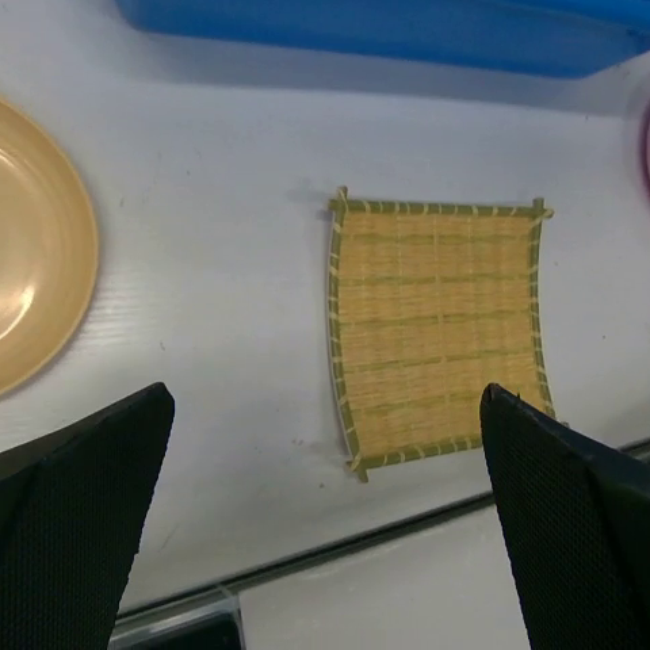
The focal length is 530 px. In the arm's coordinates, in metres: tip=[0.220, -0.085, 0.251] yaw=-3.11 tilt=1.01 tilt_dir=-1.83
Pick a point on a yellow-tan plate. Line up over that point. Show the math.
Yellow-tan plate: at (2, 215)
Where the gripper would land: (191, 371)
Error right in the image ~ -0.118 m
Error up in the image ~ 0.095 m
Image right, in the arm's axes = (cos(yaw), sin(yaw)) = (cos(-3.11), sin(-3.11)) = (-1.000, -0.032)
Image up, in the arm's axes = (-sin(yaw), cos(yaw)) = (0.032, -1.000)
Move = error right * image right + error up * image up = -0.118 * (-1.000, -0.032) + 0.095 * (0.032, -1.000) = (0.121, -0.091) m
Target = tip + move = (0.220, -0.085) + (0.121, -0.091) = (0.341, -0.176) m
Length of the move = sqrt(0.121**2 + (-0.091)**2) = 0.151 m
Lined up before moving (within 0.02 m)? 0.151 >= 0.02, so no
